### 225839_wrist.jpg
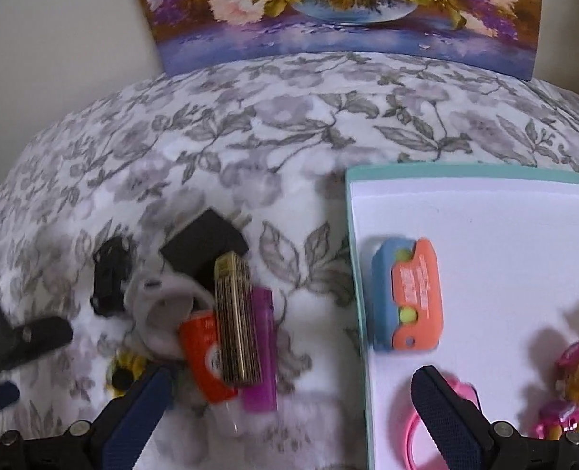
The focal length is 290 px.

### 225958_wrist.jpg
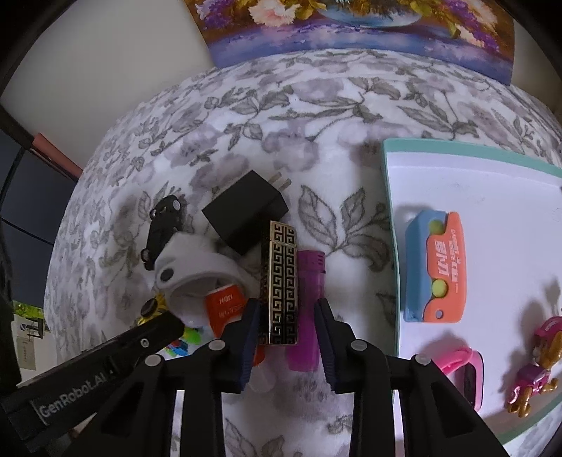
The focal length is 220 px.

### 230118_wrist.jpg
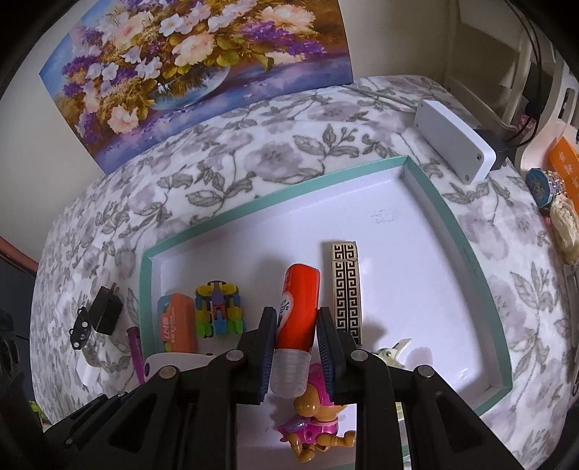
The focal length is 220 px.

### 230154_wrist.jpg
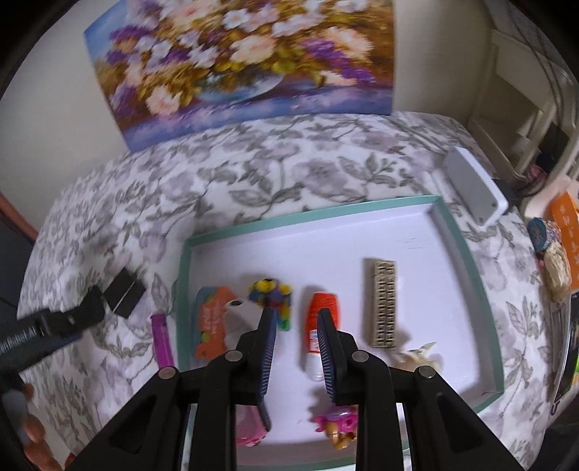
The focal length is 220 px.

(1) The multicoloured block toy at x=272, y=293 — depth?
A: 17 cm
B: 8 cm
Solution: A: 17 cm
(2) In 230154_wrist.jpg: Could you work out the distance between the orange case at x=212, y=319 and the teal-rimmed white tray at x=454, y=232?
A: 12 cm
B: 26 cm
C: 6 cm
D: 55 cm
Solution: B: 26 cm
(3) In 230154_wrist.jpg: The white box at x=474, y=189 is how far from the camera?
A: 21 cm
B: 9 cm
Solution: A: 21 cm
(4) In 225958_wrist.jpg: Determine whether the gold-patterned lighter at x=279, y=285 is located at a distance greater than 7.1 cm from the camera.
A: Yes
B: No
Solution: A: Yes
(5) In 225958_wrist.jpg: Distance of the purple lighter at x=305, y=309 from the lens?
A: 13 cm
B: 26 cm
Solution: A: 13 cm
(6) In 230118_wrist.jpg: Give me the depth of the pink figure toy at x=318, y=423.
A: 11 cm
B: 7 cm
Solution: A: 11 cm
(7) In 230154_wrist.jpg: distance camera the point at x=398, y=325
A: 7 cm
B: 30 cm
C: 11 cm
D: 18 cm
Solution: D: 18 cm
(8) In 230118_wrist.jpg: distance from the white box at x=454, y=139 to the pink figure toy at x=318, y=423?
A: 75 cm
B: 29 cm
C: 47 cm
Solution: B: 29 cm
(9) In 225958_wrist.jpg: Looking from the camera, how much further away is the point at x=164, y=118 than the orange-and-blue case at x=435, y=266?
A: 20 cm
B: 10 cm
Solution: A: 20 cm
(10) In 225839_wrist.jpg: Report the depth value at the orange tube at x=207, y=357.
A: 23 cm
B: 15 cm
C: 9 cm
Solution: B: 15 cm
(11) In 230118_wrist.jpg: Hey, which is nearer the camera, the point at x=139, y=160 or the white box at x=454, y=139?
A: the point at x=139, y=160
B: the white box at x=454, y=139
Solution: B: the white box at x=454, y=139
